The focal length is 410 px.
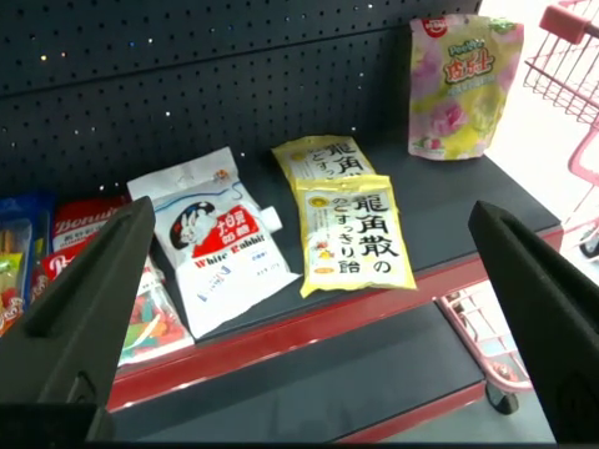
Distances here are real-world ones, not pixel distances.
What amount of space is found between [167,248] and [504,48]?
541 mm

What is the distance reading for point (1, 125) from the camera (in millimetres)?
476

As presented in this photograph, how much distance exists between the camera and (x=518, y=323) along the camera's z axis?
4.14 inches

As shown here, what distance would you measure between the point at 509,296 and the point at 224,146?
55.3 centimetres

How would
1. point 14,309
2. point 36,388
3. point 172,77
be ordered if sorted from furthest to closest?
point 172,77 → point 14,309 → point 36,388

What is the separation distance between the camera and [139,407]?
0.750 metres

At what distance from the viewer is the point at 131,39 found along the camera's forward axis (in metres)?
0.472

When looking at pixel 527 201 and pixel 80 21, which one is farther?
pixel 527 201

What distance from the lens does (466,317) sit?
0.906m

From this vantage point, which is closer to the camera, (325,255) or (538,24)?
(325,255)

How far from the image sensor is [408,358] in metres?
0.840

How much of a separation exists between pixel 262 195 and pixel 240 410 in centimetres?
43.4

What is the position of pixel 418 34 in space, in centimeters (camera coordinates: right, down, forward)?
(16.3, -26.1, 57.2)

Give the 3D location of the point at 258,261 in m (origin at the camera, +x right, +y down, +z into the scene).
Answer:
(-0.048, 0.043, 0.475)

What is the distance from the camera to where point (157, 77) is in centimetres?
51.2

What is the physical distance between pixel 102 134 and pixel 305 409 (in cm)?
59.2

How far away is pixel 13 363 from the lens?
0.069 meters

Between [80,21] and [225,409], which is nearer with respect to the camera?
[80,21]

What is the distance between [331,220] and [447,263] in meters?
0.154

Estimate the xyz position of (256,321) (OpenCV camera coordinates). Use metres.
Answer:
(-0.049, 0.108, 0.451)

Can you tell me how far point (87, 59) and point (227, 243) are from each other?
26.9cm

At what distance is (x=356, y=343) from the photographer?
2.811ft

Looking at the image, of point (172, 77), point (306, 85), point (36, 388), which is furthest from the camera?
point (306, 85)
